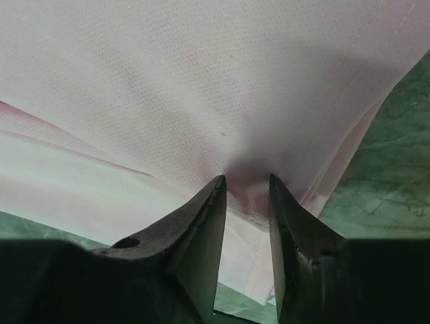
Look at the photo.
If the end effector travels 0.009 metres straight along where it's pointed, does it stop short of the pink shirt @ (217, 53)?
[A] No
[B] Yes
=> B
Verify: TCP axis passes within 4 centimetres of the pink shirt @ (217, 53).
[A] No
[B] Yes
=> A
